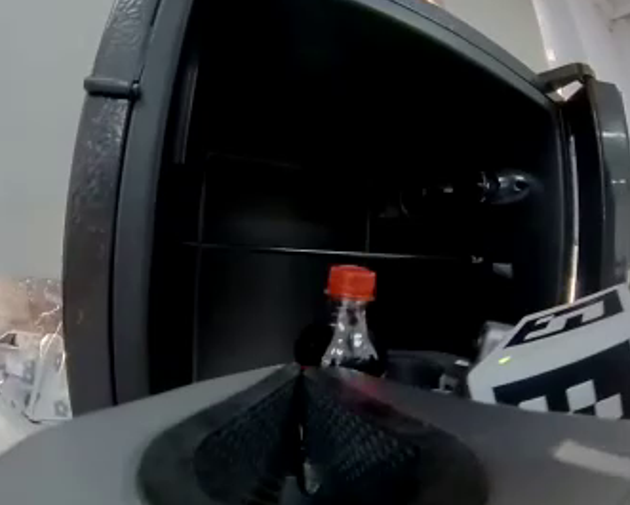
the bottle at x=351, y=323 range from camera: 7 inches
the surface at x=543, y=212 depth: 9 inches
foreground pick, the surface at x=271, y=294 vs the surface at x=450, y=2: The surface at x=271, y=294
distance from camera to the surface at x=71, y=73: 19 inches
the surface at x=126, y=52 depth from viewpoint: 3 inches
